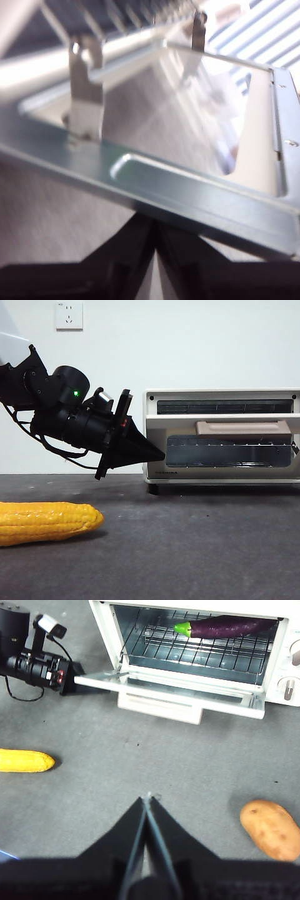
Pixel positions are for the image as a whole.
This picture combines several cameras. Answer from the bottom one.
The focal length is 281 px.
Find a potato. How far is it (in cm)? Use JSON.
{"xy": [272, 829], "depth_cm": 38.0}
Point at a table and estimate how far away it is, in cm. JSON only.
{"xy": [130, 769], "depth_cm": 51.5}
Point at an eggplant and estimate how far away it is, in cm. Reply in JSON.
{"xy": [227, 626], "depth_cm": 50.2}
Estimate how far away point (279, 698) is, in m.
0.486
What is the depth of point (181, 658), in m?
0.574
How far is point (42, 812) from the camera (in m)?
0.503
